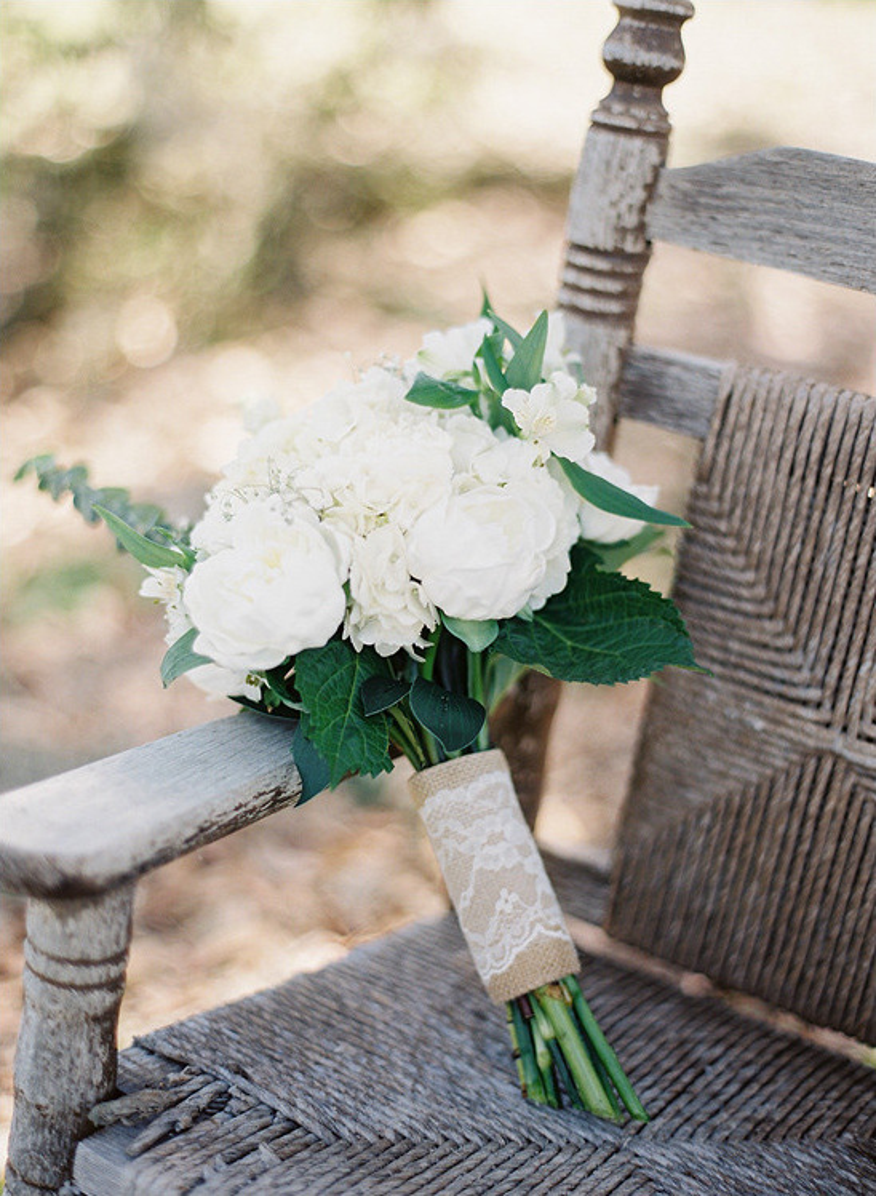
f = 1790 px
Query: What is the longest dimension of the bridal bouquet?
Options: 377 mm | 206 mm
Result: 377 mm
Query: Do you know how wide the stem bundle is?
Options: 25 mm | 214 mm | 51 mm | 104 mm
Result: 51 mm
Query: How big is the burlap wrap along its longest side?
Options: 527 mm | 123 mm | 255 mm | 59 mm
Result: 123 mm
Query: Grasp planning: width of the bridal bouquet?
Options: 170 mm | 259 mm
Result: 259 mm
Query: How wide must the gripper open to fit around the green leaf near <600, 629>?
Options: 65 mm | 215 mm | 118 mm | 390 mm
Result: 65 mm
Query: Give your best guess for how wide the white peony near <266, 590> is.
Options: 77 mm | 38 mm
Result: 77 mm
